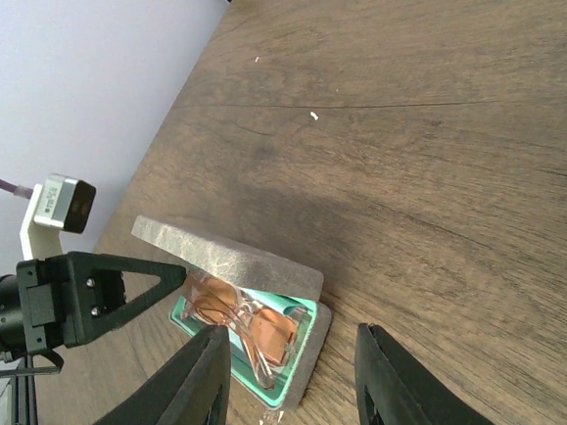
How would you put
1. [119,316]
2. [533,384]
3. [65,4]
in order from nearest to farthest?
[533,384], [119,316], [65,4]

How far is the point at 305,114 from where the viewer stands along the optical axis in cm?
34.8

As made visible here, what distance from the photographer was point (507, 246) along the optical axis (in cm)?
18.0

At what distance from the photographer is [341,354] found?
220 millimetres

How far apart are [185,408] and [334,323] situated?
18.1 cm

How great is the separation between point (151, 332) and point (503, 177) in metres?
0.340

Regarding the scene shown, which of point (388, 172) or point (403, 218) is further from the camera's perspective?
point (388, 172)

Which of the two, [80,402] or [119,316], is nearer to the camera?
[119,316]

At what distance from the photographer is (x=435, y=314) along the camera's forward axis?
0.191 meters

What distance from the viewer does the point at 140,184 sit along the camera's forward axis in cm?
59.0

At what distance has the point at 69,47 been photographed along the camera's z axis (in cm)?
59.0

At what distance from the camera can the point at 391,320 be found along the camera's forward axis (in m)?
0.206

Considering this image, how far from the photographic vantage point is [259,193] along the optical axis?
0.347 m

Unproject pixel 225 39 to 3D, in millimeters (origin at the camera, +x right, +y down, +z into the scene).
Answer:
(-91, -271, 595)

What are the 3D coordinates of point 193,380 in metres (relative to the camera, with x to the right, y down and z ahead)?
(-0.016, 0.031, 0.070)

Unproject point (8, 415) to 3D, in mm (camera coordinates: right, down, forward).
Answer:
(-414, 306, 575)

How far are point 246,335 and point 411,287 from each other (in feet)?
0.363

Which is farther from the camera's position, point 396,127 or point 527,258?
point 396,127

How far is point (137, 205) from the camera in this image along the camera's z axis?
1.835ft

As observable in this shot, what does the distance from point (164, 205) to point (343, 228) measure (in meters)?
0.304

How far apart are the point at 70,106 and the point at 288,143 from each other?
449 mm

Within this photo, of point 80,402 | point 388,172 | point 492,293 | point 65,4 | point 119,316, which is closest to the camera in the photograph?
point 492,293

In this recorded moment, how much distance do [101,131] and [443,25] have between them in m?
0.565
